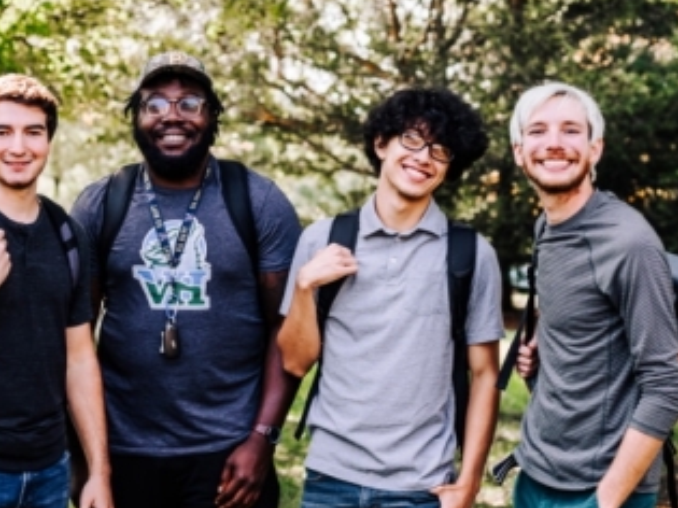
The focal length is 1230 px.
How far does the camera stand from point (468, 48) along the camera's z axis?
63.6ft

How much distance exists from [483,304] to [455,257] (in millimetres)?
165

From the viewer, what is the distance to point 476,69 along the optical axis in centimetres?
1922

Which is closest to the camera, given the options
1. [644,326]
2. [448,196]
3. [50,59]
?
[644,326]

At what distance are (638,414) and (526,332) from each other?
2.06 ft

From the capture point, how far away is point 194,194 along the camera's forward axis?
13.1 feet

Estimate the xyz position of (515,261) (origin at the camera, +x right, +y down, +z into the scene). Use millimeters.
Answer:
(2851, 121, 20488)

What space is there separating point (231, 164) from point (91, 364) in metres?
0.81

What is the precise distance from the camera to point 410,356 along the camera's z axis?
3671 millimetres

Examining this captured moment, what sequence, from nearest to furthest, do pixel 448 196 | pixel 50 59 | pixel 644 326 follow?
pixel 644 326 → pixel 50 59 → pixel 448 196

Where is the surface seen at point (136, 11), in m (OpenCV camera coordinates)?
(-2.88, -3.46, 17.35)

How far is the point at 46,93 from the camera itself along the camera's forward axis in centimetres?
365

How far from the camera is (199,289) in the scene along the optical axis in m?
3.86

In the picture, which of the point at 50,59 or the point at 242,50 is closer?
the point at 50,59

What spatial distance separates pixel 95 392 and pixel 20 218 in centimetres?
61

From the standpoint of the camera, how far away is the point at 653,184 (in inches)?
802

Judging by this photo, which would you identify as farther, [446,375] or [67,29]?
[67,29]

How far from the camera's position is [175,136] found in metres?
3.93

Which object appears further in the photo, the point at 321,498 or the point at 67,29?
the point at 67,29

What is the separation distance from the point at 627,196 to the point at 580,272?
17404 mm

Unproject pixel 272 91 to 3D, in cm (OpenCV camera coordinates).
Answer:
(-108, -262, 1986)

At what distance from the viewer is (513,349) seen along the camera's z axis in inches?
155

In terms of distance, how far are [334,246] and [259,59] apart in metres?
16.1
